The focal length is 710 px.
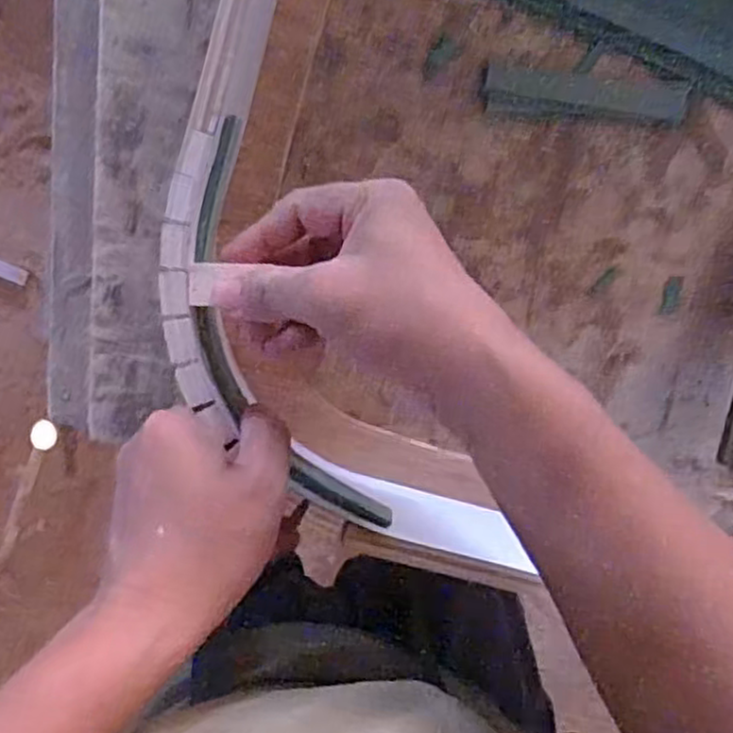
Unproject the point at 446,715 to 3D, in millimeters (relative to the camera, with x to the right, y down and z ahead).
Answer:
(36, 157, 322)

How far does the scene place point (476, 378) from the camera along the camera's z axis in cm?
29.0

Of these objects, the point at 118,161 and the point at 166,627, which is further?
the point at 118,161

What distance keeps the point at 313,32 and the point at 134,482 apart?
0.269 m

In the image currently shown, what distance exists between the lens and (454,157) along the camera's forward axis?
0.432 meters

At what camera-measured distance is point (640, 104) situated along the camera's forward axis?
427mm

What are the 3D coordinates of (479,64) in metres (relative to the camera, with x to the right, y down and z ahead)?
(0.067, -0.179, 0.423)

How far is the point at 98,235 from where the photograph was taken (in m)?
0.432

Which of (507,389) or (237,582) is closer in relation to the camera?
(507,389)

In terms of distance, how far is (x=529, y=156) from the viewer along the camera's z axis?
432 mm

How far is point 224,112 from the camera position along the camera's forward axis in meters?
0.332

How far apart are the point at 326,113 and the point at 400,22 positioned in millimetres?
67

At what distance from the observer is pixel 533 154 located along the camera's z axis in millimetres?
432

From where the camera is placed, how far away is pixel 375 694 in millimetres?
318

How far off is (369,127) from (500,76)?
83 mm

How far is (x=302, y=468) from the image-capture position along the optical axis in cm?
38.6

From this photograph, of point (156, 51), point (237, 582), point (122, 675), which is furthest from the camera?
point (156, 51)

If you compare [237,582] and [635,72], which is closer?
[237,582]

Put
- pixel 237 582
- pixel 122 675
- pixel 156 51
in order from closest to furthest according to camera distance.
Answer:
pixel 122 675 → pixel 237 582 → pixel 156 51

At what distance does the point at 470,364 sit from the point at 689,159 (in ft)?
0.805

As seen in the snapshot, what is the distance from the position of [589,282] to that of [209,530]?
28.0 centimetres

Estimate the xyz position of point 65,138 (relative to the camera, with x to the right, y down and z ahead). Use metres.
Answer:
(-0.181, -0.137, 0.430)

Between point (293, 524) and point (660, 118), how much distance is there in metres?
0.320
